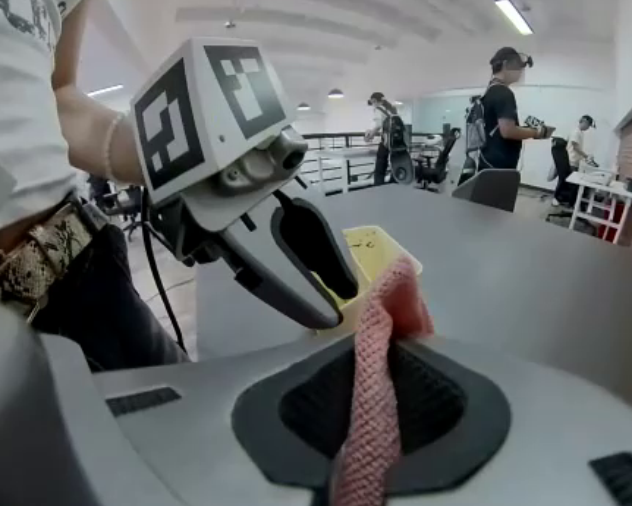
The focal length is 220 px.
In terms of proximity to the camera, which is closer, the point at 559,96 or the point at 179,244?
the point at 179,244

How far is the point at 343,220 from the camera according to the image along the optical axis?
1.916 ft

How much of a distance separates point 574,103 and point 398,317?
5238 millimetres

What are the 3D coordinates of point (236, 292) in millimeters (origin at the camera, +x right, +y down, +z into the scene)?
(-128, 64, 367)

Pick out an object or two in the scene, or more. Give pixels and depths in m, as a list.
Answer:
- pink knitted cloth (373, 404): 0.086 m

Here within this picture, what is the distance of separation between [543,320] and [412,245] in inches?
10.74

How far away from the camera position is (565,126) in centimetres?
190.7

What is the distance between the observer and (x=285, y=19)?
277.6cm

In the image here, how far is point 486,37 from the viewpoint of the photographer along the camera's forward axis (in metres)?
2.304

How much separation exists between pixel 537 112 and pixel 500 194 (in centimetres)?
399.5

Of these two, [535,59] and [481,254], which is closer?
[481,254]

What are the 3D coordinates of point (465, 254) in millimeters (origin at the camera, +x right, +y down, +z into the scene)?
(281, 11, 360)

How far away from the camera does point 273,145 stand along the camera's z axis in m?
0.132

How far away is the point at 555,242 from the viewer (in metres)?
0.318

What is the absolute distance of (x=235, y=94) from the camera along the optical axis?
99 mm

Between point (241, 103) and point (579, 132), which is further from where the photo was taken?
point (579, 132)

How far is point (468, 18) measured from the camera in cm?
208.3

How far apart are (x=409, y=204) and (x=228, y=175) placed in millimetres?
638
